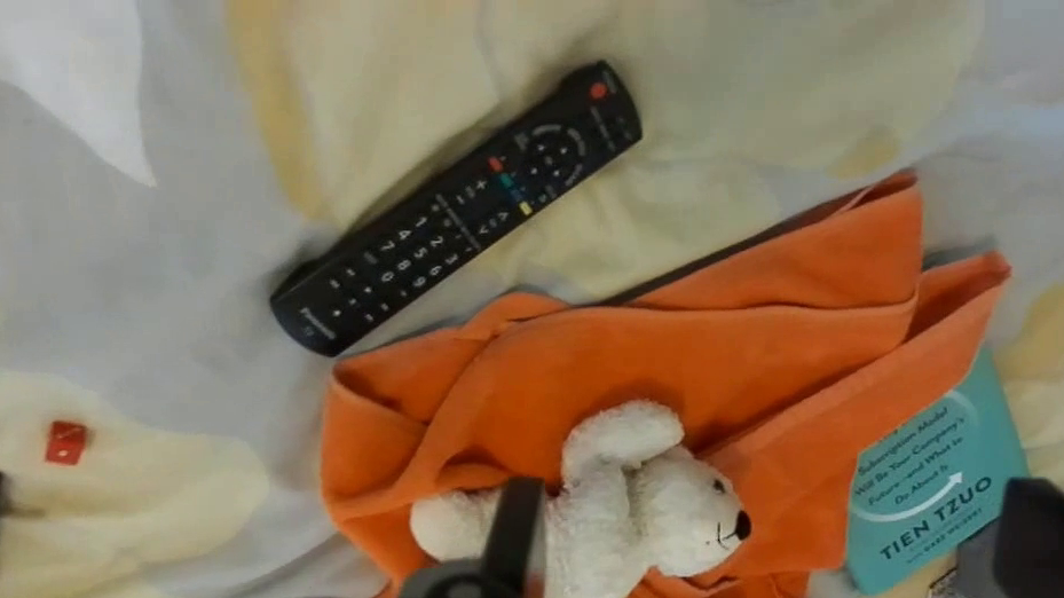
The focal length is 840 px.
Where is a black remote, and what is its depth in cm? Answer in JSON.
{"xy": [458, 212], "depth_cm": 44.0}
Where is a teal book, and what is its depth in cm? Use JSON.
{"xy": [938, 481], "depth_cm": 63.0}
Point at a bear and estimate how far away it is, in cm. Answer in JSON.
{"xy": [600, 522], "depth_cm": 45.5}
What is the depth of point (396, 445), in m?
0.466
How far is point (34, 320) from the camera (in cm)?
40.9
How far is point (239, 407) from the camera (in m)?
0.458
